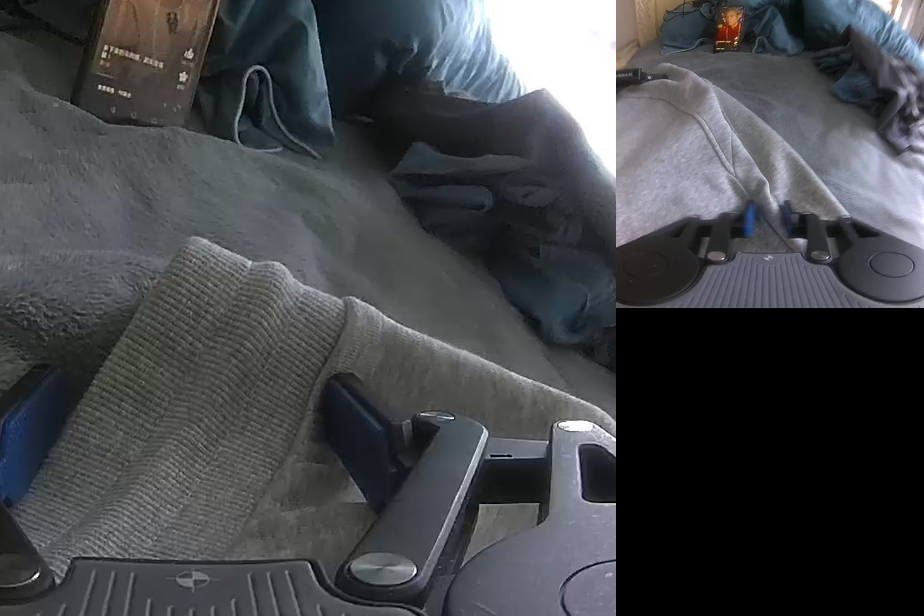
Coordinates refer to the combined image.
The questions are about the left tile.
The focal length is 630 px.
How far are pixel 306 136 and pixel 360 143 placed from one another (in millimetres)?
115

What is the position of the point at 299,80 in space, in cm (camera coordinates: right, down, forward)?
(-0.3, -15.6, 42.3)

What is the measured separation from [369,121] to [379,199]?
17.3 cm

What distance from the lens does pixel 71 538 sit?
0.380 ft

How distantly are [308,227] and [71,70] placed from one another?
15.9 cm

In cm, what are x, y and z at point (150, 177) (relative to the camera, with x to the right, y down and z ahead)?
(-6.9, -5.7, 27.2)

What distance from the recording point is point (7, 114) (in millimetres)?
244

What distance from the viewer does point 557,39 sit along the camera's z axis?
2243 mm

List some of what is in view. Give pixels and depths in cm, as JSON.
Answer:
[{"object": "phone", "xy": [164, 2], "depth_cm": 32.0}]

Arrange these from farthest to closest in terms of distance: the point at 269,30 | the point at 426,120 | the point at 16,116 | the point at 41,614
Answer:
the point at 426,120, the point at 269,30, the point at 16,116, the point at 41,614

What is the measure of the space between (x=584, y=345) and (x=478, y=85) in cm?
47.0

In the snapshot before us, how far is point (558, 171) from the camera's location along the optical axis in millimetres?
467

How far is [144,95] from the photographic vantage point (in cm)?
32.8

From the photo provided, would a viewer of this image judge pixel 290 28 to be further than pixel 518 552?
Yes

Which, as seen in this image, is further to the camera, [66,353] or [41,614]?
[66,353]

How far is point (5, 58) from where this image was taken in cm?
28.5

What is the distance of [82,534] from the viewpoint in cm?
11.7

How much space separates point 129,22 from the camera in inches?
12.20
